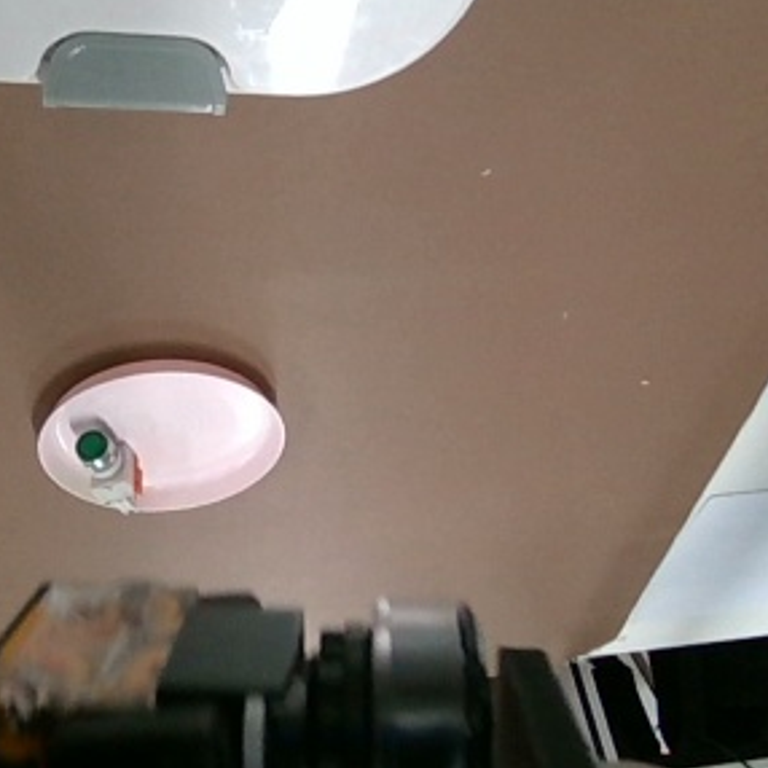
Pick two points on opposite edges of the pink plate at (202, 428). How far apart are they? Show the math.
Real size ≈ 17.8 cm
Edge pixels: (41, 436), (283, 436)
Apparent size = 283 − 41 = 242 px
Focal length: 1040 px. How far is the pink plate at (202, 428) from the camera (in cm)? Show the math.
Distance = focal length × real size ÷ apparent size = 1040 × 17.8 ÷ 242 = 76.5 cm
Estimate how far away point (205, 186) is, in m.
0.608
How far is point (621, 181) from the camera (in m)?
0.652
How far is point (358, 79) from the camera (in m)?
0.378
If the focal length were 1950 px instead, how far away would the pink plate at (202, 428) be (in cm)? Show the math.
Distance = focal length × real size ÷ apparent size = 1950 × 17.8 ÷ 242 = 143.4 cm
